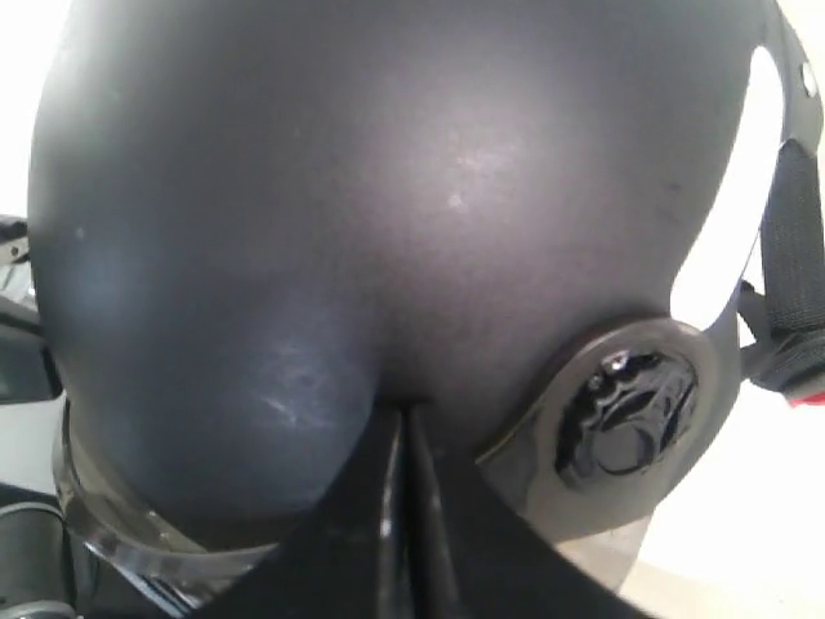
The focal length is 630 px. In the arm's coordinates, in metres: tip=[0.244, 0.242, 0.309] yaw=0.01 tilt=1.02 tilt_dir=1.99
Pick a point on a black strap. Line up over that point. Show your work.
Black strap: pixel (786, 319)
Spot straight below the gripper: (722, 600)
Error right in the picture ≈ 0.070 m
Error up in the picture ≈ 0.062 m
Picture right, in the arm's axes = (cos(yaw), sin(yaw)) = (cos(0.01), sin(0.01)) = (1.000, 0.010)
Picture up, in the arm's axes = (-sin(yaw), cos(yaw)) = (-0.010, 1.000)
Move = error right × picture right + error up × picture up = 0.070 × (1.000, 0.010) + 0.062 × (-0.010, 1.000) = (0.069, 0.063) m
Target = tip + move = (0.244, 0.242) + (0.069, 0.063) = (0.313, 0.305) m
Length of the move = √(0.069² + 0.063²) = 0.093 m
Lined up to begin with (within 0.02 m)? 0.093 ≥ 0.02, so no
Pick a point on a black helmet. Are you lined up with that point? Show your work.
Black helmet: pixel (391, 297)
Spot straight below the gripper: (722, 600)
Error right in the picture ≈ 0.010 m (as if seen from straight overhead; perspective puts the point's pixel left of the landing spot)
Error up in the picture ≈ 0.020 m
Picture right, in the arm's axes = (cos(yaw), sin(yaw)) = (cos(0.01), sin(0.01)) = (1.000, 0.010)
Picture up, in the arm's axes = (-sin(yaw), cos(yaw)) = (-0.010, 1.000)
Move = error right × picture right + error up × picture up = 0.010 × (1.000, 0.010) + 0.020 × (-0.010, 1.000) = (0.010, 0.020) m
Target = tip + move = (0.244, 0.242) + (0.010, 0.020) = (0.254, 0.262) m
Length of the move = √(0.010² + 0.020²) = 0.022 m
Lined up (within 0.02 m)? 0.022 ≥ 0.02, so no
